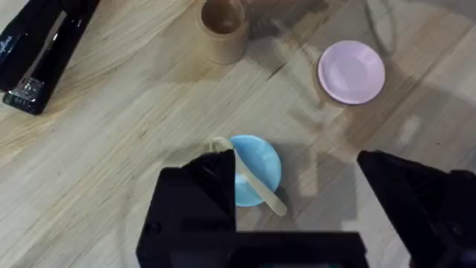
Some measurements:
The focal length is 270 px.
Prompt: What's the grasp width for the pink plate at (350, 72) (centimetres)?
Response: Around 8.0 centimetres.

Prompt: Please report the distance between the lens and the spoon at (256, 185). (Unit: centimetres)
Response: Around 28.9 centimetres.

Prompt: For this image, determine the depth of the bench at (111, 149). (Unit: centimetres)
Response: Around 31.1 centimetres.

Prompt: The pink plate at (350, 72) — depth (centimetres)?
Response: Around 32.8 centimetres.

